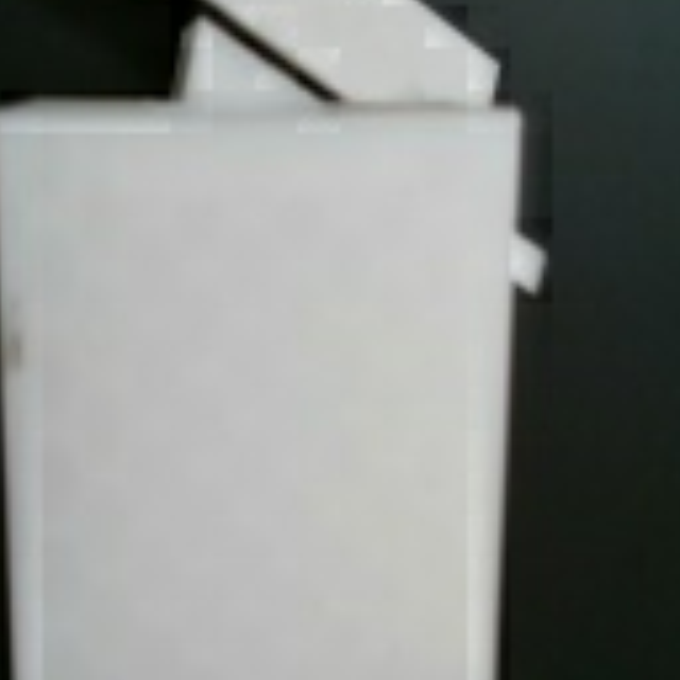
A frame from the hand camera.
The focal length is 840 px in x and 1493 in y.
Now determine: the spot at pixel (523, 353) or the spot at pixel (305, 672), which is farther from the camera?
spot at pixel (523, 353)
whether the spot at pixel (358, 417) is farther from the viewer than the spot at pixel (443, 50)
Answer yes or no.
No.
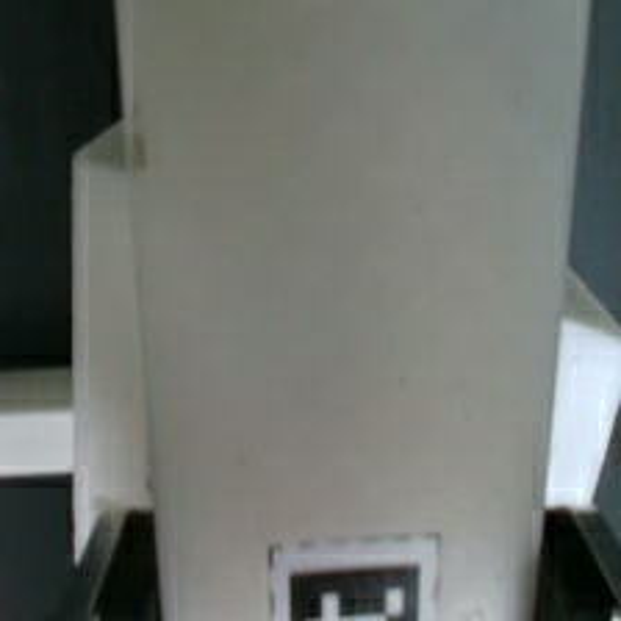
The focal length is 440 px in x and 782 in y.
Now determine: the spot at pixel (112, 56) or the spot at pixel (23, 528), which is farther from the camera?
spot at pixel (23, 528)
